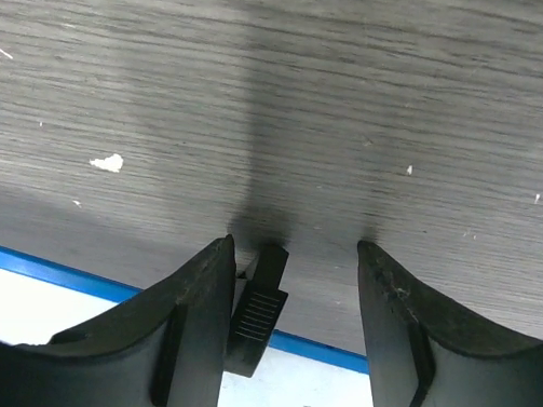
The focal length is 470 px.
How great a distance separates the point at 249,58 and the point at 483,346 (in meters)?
0.07

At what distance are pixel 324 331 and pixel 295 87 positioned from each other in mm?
129

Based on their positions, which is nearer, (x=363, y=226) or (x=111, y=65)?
(x=111, y=65)

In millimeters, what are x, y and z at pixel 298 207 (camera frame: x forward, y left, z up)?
(137, -8, -1)

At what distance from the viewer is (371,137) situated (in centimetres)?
11.0

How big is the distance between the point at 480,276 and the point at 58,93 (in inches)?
5.32

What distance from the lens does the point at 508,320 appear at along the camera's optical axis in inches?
6.63

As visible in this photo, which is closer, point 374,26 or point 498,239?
point 374,26

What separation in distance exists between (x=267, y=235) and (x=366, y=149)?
0.166 ft

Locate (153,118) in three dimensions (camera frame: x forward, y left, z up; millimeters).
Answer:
(118, 29, 21)

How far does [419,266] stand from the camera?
150 millimetres

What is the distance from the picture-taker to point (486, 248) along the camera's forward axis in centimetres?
13.7

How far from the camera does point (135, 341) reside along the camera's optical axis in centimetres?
6.7

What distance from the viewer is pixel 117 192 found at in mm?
146

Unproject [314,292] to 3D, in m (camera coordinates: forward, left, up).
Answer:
(0.175, -0.017, -0.033)

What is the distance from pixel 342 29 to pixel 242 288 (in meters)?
0.09

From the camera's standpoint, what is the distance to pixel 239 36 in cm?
9.5

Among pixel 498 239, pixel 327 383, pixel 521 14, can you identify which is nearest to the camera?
pixel 521 14

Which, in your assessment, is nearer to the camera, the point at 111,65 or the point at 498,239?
the point at 111,65

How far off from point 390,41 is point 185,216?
86mm

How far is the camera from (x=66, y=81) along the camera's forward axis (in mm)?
113

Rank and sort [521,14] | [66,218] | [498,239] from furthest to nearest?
[66,218]
[498,239]
[521,14]

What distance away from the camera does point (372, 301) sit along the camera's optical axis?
0.11 m
